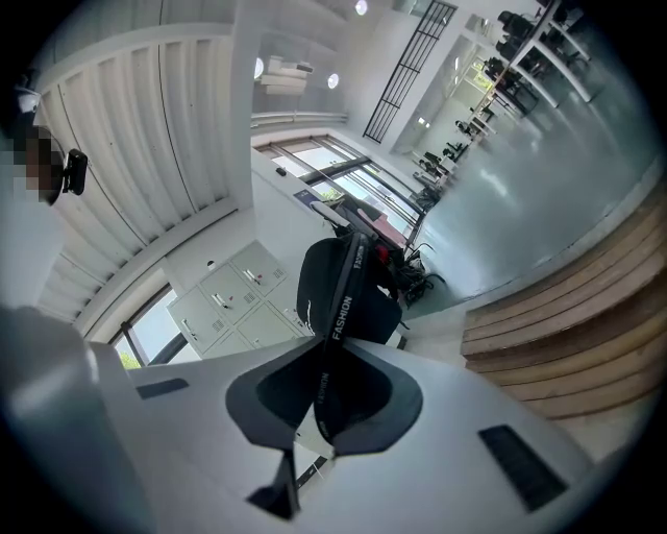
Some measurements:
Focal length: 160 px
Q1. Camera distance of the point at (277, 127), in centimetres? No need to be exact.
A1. 349

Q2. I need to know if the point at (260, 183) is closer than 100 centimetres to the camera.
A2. Nope.

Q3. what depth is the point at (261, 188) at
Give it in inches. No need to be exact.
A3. 89

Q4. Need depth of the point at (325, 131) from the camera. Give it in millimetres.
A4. 4816

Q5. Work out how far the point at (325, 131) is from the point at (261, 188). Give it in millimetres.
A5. 4516

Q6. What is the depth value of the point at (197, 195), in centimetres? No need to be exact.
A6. 145

